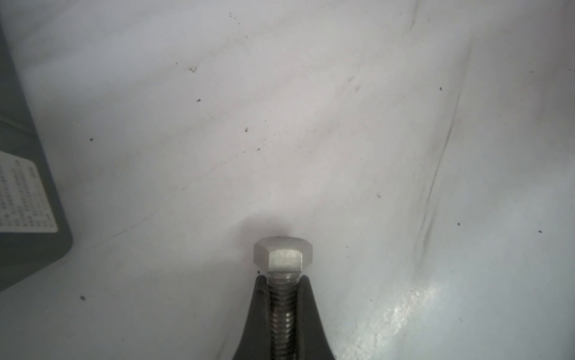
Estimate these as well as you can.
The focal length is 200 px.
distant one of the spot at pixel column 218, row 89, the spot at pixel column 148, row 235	spot at pixel column 218, row 89
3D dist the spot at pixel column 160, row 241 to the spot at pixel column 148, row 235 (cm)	0.7
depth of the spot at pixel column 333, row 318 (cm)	10.1
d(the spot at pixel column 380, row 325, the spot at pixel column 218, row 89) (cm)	15.3
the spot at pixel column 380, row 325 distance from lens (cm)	10.2
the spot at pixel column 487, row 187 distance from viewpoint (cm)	12.5
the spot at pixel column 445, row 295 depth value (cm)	10.7
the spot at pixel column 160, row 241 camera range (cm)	10.3
